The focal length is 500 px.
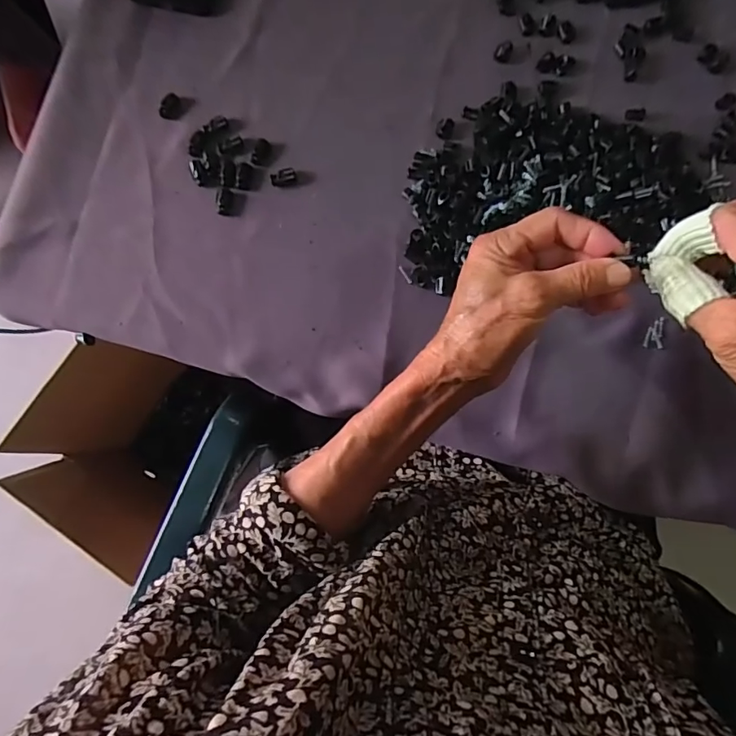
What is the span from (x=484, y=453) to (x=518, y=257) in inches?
6.66

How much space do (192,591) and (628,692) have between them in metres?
0.225

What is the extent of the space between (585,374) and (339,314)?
199mm

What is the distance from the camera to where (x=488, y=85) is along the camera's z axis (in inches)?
16.34

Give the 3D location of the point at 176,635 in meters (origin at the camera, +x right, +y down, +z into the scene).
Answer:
(-0.092, 0.128, 0.241)

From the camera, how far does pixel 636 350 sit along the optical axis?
1.281ft

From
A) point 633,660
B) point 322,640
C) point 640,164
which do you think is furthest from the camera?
point 640,164

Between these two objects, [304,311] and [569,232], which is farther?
[304,311]

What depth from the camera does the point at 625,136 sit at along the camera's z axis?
1.293ft

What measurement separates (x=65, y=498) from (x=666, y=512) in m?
0.741

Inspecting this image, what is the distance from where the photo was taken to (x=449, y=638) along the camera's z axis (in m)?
0.256

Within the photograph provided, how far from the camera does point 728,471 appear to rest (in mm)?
376

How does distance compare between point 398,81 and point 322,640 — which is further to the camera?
point 398,81

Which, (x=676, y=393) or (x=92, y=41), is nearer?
(x=676, y=393)

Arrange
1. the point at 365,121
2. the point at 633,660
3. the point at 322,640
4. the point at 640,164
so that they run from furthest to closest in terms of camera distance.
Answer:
1. the point at 365,121
2. the point at 640,164
3. the point at 633,660
4. the point at 322,640

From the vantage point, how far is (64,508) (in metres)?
0.714

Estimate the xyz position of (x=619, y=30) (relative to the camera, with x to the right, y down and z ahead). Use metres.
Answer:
(0.208, -0.279, 0.416)

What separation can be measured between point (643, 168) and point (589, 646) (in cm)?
33.2

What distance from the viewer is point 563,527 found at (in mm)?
355

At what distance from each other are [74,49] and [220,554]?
0.436 m

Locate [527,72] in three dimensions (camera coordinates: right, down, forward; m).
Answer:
(0.132, -0.246, 0.417)

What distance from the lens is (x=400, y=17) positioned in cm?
42.7

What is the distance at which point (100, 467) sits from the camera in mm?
777
